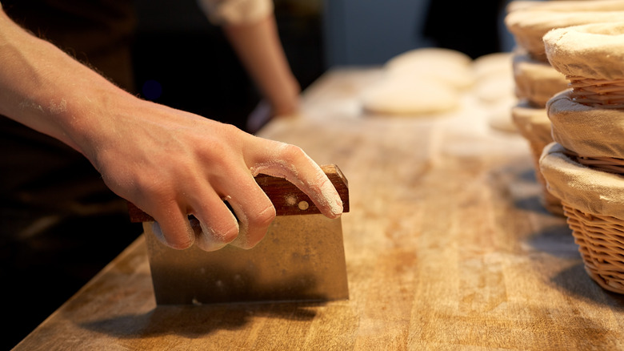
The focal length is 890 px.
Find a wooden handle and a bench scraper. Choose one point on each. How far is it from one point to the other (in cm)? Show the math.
Wooden handle: at (280, 195), depth ≈ 64.8 cm
Bench scraper: at (261, 266), depth ≈ 69.0 cm
Gap in the image plane ≈ 5.8 cm
Depth gap = 69.0 − 64.8 = 4.2 cm
Distance = √(gap in the image plane² + depth gap²) = √(5.8² + 4.2²) = 7.2 cm
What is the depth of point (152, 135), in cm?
60.3
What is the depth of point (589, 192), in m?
0.615
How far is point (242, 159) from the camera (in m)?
0.617
